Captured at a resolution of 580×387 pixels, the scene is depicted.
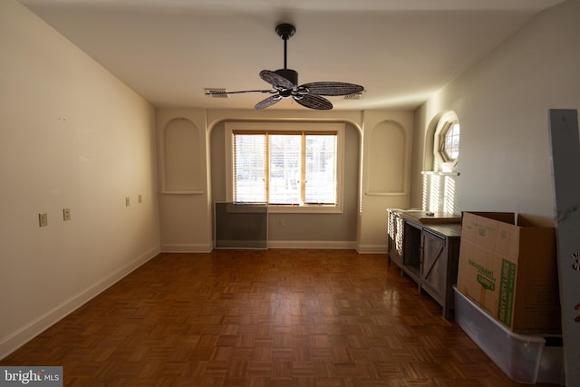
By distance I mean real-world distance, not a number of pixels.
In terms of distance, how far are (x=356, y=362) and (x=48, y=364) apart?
2252 millimetres

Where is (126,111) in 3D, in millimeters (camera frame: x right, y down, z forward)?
(-2252, -1136, 3338)

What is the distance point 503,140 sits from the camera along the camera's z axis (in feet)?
7.32

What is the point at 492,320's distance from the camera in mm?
1808

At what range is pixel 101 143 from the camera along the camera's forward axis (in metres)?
2.85

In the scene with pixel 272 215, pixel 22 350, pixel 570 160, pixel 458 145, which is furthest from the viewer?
pixel 272 215

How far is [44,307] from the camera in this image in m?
2.14

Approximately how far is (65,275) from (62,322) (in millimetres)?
414

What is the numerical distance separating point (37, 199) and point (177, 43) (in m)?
1.82

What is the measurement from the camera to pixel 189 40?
2.19 m

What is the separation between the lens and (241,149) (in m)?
4.50

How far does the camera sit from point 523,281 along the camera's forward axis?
1.60 meters

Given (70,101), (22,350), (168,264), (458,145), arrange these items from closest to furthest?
(22,350), (70,101), (458,145), (168,264)

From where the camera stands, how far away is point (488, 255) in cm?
186

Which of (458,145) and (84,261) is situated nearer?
(84,261)

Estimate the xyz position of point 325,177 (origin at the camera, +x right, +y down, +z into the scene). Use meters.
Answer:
(0.67, -0.31, 4.56)

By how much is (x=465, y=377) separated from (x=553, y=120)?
5.96 feet

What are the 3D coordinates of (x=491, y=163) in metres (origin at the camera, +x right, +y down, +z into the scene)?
(1.98, -0.29, 2.38)

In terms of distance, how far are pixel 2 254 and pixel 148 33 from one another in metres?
2.06

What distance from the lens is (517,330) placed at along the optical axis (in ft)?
5.36

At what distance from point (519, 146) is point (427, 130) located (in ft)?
5.65

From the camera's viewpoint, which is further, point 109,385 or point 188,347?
point 188,347

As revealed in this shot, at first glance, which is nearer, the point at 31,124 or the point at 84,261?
the point at 31,124
